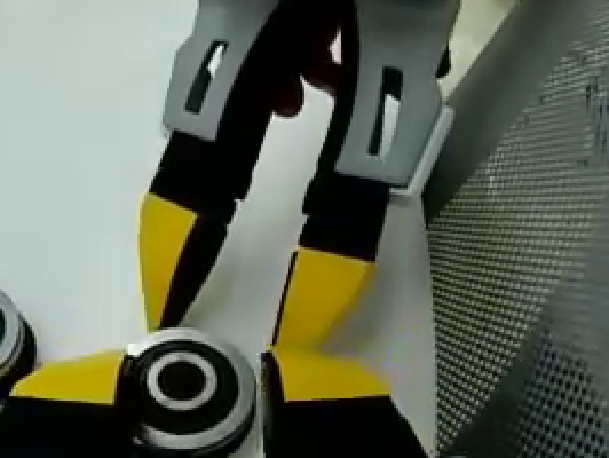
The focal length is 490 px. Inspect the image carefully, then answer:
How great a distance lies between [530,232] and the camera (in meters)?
0.20

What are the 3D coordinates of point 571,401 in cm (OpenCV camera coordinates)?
(9.5, 6.4, 14.5)

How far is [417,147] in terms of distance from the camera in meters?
0.13

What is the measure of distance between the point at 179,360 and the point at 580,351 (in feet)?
0.44

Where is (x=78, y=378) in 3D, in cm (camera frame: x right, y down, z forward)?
(-4.4, 3.3, 9.0)

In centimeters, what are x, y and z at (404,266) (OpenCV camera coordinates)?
(4.3, 1.7, 20.5)

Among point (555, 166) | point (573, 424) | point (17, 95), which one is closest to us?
point (573, 424)

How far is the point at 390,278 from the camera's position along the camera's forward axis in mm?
200

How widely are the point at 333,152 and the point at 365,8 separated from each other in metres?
0.04

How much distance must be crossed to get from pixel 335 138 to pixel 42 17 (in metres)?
0.36

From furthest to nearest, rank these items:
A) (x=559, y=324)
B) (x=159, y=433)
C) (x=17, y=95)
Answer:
(x=17, y=95)
(x=559, y=324)
(x=159, y=433)

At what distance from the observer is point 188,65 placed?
0.15m

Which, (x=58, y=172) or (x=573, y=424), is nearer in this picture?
(x=573, y=424)

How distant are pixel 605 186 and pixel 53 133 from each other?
0.27 meters

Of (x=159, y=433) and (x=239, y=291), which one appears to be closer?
(x=159, y=433)

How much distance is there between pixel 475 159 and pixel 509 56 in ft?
0.20

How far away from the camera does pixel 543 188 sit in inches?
7.77

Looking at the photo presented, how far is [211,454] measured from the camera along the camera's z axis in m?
0.12

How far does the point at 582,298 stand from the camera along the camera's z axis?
160mm

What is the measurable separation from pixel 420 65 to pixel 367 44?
0.02 metres

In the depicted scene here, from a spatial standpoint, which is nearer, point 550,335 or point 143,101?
point 550,335

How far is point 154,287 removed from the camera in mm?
151

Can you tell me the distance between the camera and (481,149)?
0.793 ft
